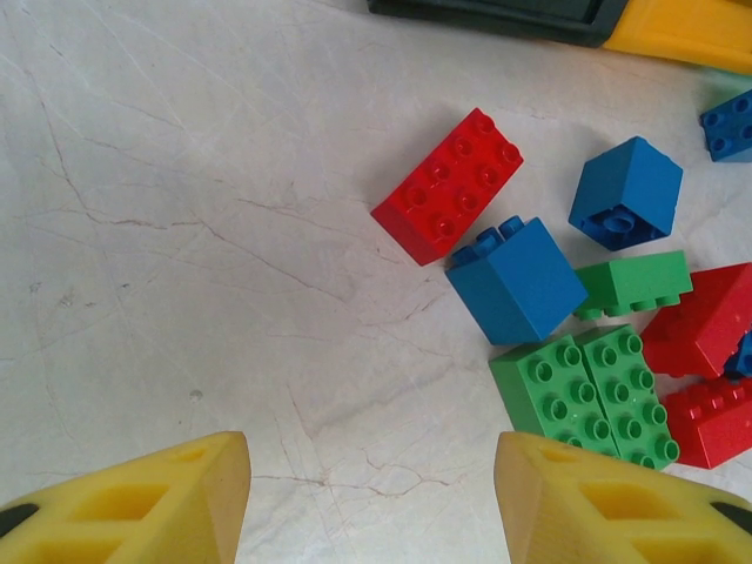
**Which is the closer of the blue lego at (628,193) and the small blue brick at (726,123) to the gripper's fingertips?**
blue lego

**Relative to the blue lego at (628,193), how far left/right, up/down and forward/back is the red lego at (431,208), using the camera's directions? Use m. Use signs: + is right and up and forward.**
-0.090, -0.011, -0.024

